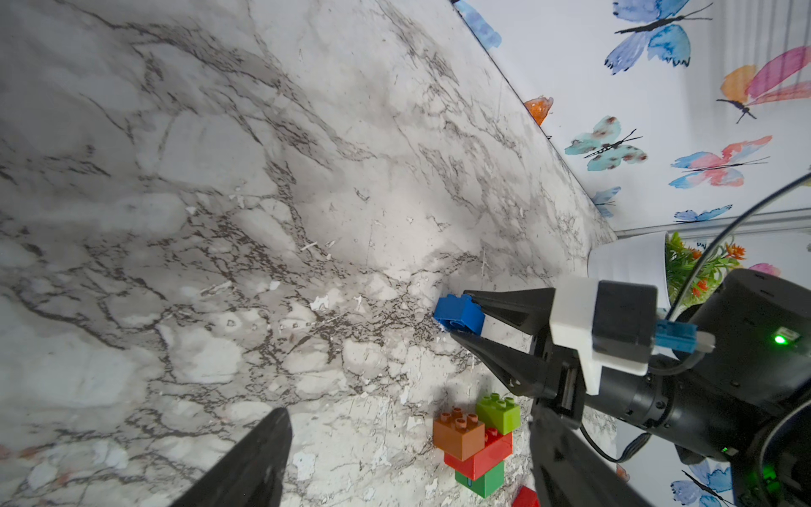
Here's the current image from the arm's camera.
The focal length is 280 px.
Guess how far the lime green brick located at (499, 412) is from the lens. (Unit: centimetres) 27 centimetres.
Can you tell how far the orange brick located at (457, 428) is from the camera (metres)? 0.23 metres.
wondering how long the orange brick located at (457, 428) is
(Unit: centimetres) 4 centimetres.
